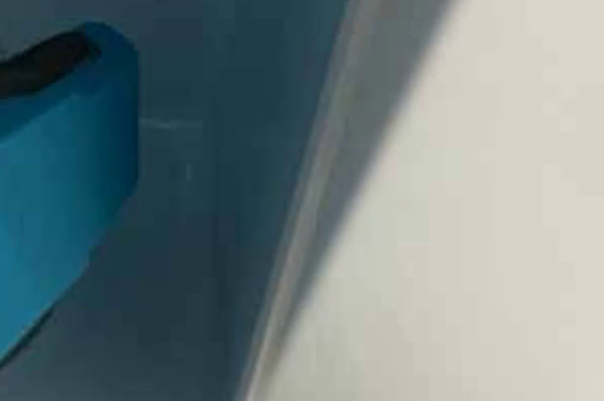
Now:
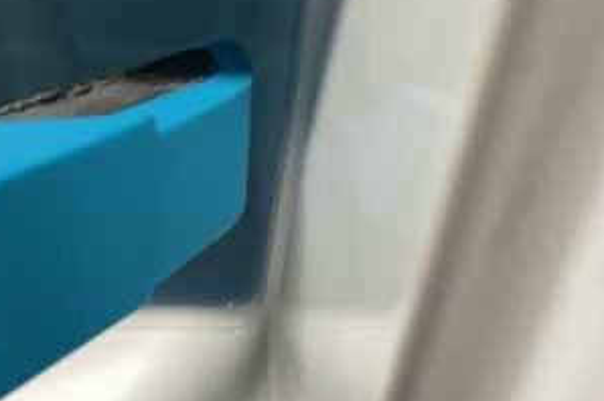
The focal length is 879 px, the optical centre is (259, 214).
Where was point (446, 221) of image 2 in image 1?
out of view
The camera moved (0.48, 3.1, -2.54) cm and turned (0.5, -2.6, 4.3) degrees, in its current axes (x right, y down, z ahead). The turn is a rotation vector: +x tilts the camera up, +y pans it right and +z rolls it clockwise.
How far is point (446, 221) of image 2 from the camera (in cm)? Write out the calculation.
In image 1: out of view, so can't triangulate
Depth by eye ≈ 10.2 cm
